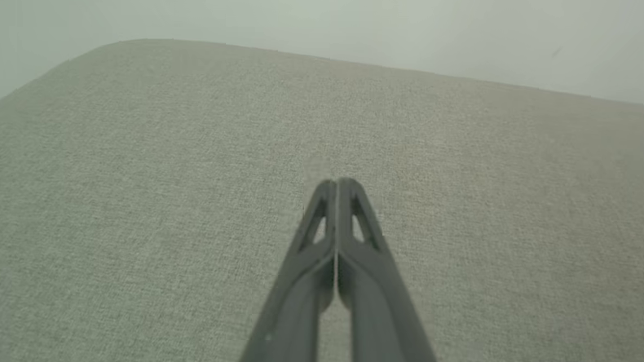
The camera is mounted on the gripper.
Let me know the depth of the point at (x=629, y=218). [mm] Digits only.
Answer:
255
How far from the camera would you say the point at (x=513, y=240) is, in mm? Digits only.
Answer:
234
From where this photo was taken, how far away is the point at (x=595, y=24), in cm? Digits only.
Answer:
54.8
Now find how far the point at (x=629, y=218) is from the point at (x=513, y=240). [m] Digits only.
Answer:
0.094
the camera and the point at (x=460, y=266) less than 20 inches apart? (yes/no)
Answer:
Yes.
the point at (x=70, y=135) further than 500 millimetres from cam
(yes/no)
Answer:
No.
